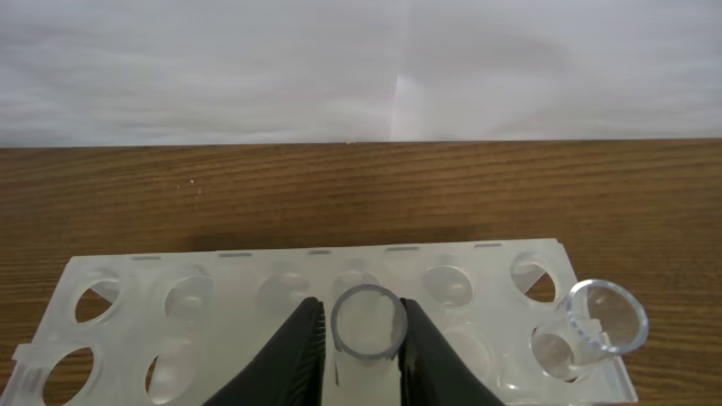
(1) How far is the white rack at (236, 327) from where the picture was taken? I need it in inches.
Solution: 4.7
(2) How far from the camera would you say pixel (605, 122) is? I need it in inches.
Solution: 11.3
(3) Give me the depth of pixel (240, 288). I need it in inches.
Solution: 5.0
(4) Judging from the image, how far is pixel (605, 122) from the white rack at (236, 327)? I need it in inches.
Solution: 12.0
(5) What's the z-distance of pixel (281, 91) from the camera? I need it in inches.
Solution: 10.0
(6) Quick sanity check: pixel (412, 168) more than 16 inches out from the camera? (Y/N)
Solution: N
